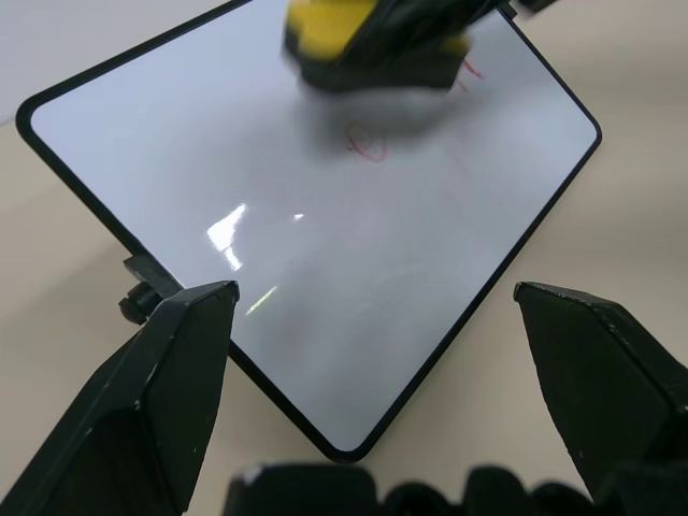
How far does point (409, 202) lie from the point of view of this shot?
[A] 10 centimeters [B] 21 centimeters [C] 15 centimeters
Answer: B
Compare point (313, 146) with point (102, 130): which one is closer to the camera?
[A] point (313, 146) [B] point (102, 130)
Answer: B
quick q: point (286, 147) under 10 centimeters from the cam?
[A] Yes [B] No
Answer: B
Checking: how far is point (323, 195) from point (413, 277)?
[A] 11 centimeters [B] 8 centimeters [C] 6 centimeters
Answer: C
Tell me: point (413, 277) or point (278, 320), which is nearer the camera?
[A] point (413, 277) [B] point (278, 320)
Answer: B
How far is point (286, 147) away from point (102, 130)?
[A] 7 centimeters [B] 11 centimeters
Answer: A
